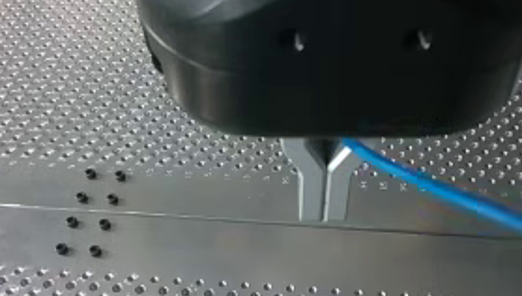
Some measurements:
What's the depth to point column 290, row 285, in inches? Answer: Close to 19.4 in.
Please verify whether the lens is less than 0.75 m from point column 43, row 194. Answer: Yes
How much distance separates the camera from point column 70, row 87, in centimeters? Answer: Approximately 67.6 cm.
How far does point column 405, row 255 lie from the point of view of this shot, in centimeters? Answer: 51.3 cm from the camera.
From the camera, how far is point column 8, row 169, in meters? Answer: The camera is 0.588 m from point column 8, row 169.
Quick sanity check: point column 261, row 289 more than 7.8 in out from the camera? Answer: Yes
